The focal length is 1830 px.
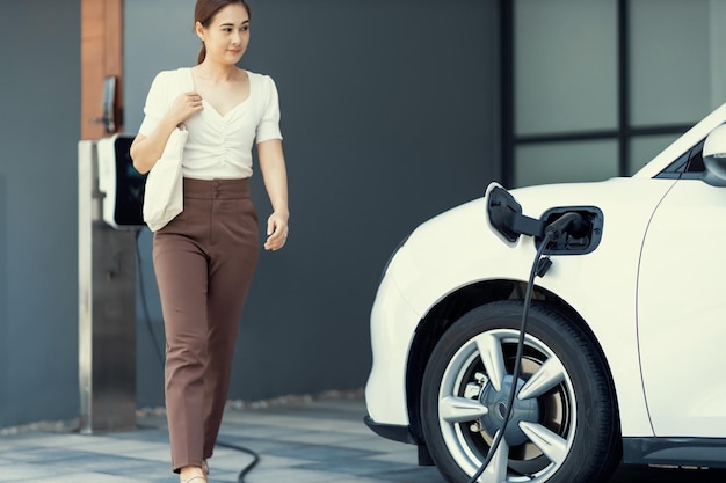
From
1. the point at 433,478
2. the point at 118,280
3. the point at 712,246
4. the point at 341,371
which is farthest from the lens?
the point at 341,371

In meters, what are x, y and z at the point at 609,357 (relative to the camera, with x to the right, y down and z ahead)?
(0.79, 0.37, 5.89)

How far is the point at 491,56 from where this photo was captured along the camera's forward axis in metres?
14.1

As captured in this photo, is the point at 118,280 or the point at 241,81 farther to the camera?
the point at 118,280

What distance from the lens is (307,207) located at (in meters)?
12.1

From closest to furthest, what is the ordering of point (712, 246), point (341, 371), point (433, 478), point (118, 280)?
point (712, 246), point (433, 478), point (118, 280), point (341, 371)

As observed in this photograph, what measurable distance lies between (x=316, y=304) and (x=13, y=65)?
2984mm

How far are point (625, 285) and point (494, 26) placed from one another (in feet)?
27.8

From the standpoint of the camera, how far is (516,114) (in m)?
14.2

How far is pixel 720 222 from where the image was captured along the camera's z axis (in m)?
5.74

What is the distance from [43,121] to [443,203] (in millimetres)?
3988

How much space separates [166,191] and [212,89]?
1.63 ft

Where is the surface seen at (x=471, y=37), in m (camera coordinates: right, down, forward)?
(0.82, -1.54, 13.85)

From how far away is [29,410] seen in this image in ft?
33.0

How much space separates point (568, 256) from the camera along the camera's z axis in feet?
19.9

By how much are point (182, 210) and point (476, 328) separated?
3.60ft

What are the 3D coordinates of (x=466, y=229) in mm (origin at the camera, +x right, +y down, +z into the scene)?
(366, -41, 6459)

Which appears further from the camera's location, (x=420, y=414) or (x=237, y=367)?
(x=237, y=367)

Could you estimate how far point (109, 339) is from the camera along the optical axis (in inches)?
387

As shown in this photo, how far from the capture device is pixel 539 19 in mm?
14137

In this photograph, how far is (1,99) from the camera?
32.7 ft

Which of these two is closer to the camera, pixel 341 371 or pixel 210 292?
pixel 210 292

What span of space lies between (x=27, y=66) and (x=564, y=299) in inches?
193
